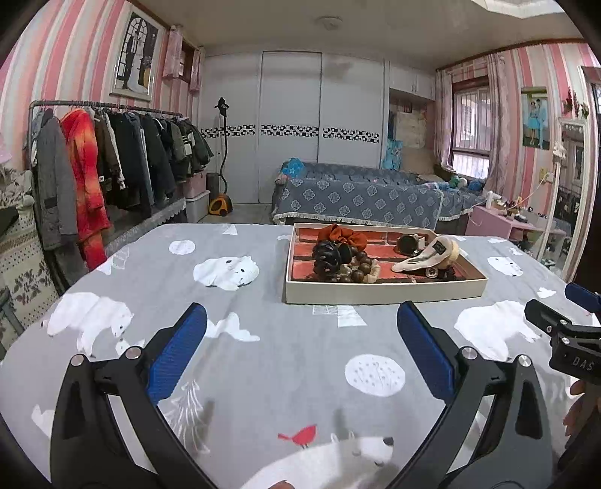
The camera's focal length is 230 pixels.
Relative to the camera, is point (426, 71) nearer than point (335, 203)? Yes or no?
no
closest to cam between point (189, 203) and point (260, 96)? Tell me briefly.
Point (189, 203) is closest.
I'm wondering how far point (260, 96) is from point (335, 203). Report lengths in metres. Tell me briefly.
2.54 m
Estimate the real-world distance between point (426, 71) and point (399, 72). Report lengths in metres. Tell me briefly.
I'd say 0.57 m.
